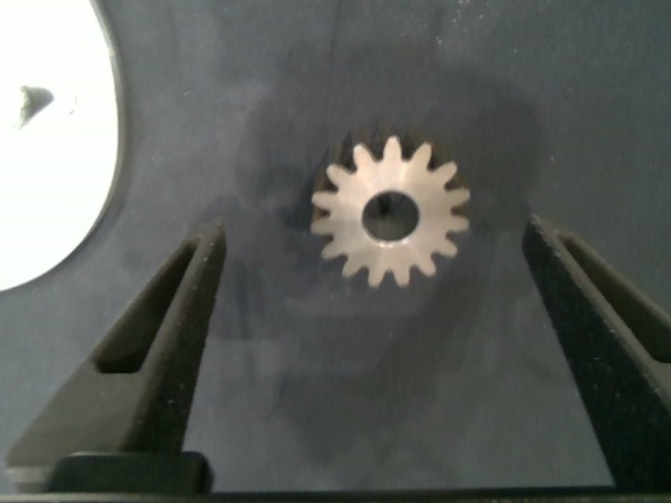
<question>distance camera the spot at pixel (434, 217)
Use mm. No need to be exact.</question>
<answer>122 mm</answer>
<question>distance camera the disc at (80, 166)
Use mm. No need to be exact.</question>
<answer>133 mm</answer>
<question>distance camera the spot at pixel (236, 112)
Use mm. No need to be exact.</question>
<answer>131 mm</answer>
